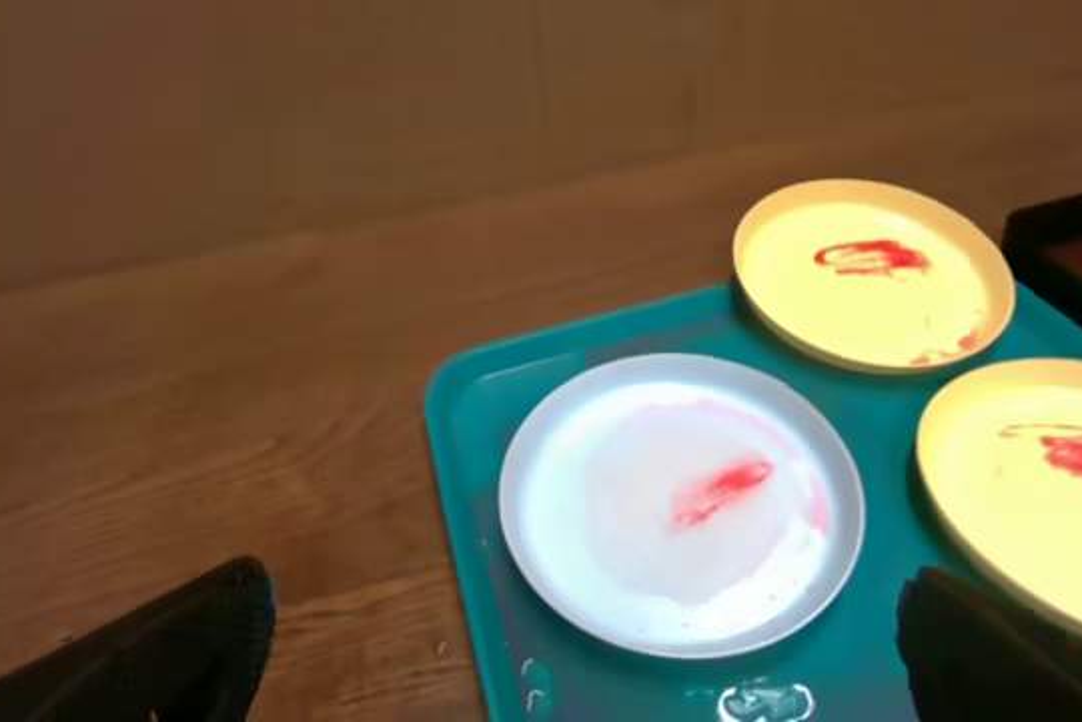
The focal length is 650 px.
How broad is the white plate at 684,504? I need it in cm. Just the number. 18.1
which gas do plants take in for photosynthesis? Carbon dioxide
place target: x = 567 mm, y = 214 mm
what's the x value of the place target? The place target's x is 567 mm.
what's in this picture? A white plate and two yellow plates with red smears sit on or at the edge of a teal tray on a wooden surface, with dark gripper fingers at the bottom.
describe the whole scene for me A teal tray rests on a brown wooden surface, with a white plate and two yellow plates that all have red smears on them. There are some wet spots on the tray near the bottom, and part of a dark object shows at the right edge. Two dark gripper fingertips come in from the lower left and lower right.
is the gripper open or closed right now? The gripper is open.
